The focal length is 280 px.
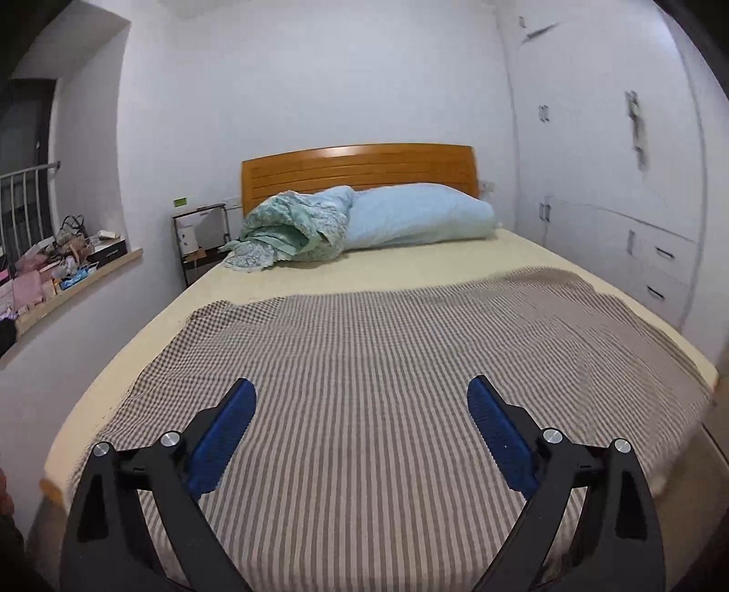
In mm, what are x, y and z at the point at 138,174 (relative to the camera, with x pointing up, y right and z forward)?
(802, -1408, 1202)

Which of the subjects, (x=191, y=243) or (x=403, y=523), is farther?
(x=191, y=243)

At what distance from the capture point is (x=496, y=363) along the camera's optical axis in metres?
0.505

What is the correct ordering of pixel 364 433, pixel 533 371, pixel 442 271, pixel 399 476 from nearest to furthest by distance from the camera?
pixel 399 476
pixel 364 433
pixel 533 371
pixel 442 271

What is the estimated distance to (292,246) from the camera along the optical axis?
1.141 meters

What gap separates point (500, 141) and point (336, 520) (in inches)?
97.22

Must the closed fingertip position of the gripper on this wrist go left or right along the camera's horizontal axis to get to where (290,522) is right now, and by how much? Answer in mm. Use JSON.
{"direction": "left", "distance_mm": 87}

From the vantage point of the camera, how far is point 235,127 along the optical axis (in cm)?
161.5

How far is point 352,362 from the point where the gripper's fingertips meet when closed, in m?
0.424

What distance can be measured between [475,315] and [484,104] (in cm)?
199.6

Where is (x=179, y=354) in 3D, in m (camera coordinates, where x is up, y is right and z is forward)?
(-0.127, -0.447, 0.570)

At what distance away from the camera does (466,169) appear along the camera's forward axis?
1.831 metres

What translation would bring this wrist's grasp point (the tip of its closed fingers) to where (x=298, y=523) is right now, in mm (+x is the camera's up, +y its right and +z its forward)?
(-222, -77, 117)

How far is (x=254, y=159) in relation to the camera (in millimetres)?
1712

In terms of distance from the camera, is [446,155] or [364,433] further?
[446,155]

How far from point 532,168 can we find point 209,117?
248.2 cm

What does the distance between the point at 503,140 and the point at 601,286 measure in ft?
5.499

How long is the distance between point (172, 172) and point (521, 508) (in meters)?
2.411

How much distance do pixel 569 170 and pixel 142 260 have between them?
2.750 metres

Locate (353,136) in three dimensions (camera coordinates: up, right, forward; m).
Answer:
(1.167, -0.065, 1.744)

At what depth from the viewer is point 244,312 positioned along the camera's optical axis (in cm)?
73.4

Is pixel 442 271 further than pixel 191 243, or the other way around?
pixel 191 243

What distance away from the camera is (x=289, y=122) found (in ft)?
5.443

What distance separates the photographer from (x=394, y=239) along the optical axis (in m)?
1.333

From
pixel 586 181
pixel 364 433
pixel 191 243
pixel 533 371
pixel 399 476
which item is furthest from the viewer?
pixel 191 243

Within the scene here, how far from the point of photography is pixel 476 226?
52.88 inches

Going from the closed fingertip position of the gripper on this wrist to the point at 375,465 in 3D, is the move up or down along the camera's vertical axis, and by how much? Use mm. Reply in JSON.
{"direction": "down", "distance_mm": 179}
